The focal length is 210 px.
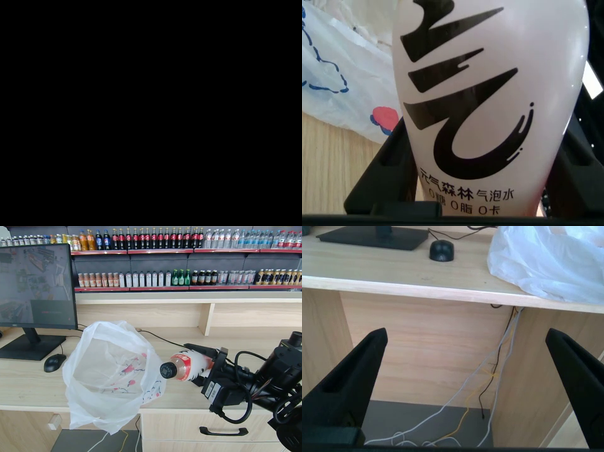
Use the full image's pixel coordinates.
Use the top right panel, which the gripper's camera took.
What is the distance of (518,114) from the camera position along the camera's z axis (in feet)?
0.198

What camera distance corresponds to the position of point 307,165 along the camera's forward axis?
13.9 centimetres

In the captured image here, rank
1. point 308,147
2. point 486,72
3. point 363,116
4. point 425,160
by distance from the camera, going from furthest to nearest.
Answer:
point 363,116, point 308,147, point 425,160, point 486,72

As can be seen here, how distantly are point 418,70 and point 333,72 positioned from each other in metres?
0.119

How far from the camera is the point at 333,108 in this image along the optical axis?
15.6cm

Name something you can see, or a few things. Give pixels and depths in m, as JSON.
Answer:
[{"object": "bottle", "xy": [489, 94], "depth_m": 0.058}]

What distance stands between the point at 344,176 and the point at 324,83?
0.074 meters

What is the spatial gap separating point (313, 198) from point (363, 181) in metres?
0.092

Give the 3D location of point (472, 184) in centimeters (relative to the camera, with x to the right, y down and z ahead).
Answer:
(0.7, 2.5, 7.3)

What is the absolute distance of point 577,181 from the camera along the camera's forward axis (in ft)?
0.229

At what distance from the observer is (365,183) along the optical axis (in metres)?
0.071

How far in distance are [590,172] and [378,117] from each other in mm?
160

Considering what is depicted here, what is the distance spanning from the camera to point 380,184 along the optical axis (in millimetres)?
71

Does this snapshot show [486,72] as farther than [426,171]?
No

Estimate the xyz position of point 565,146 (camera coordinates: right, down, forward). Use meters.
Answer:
(0.050, 0.015, 0.090)

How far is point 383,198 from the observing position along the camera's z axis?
66 millimetres

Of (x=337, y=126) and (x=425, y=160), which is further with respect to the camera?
(x=337, y=126)

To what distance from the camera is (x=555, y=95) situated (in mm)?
59
